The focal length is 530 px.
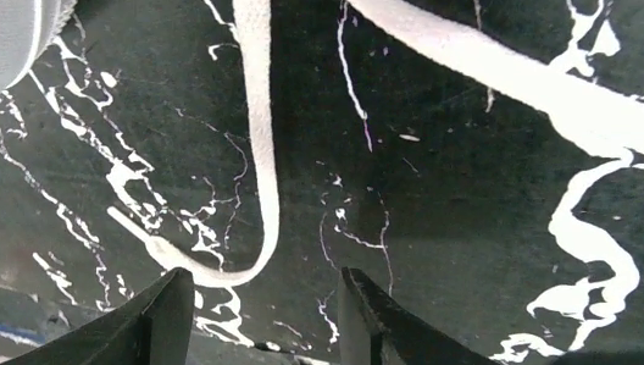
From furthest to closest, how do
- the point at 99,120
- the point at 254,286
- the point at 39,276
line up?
the point at 39,276 > the point at 254,286 > the point at 99,120

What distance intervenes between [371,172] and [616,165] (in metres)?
0.055

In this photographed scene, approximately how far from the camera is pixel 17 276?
259 mm

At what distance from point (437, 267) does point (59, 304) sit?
0.699ft

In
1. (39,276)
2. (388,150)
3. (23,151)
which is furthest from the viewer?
(39,276)

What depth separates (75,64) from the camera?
0.138m

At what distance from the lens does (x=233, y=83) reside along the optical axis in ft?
0.423

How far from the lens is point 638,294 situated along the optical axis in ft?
0.475

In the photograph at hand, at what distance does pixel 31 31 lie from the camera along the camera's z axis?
4.18 inches

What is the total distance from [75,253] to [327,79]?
155 mm

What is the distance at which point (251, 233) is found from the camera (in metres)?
0.173

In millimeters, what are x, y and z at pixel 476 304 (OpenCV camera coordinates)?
(49, 39, 168)

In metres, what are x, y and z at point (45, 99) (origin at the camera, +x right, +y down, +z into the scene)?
(-0.081, -0.024, 0.152)

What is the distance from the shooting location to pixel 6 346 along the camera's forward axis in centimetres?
36.0

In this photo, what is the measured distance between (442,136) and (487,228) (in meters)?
0.033

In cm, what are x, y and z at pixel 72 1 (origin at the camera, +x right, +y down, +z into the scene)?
(-5.7, -4.1, 11.9)

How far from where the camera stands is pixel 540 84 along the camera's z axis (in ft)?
0.353

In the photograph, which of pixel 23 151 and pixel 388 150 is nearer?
pixel 388 150

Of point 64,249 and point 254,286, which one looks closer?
point 254,286

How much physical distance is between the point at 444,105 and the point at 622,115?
0.034m

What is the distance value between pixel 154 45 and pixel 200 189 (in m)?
0.051

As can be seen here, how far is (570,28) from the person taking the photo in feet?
0.324

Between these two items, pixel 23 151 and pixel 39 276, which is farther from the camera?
pixel 39 276
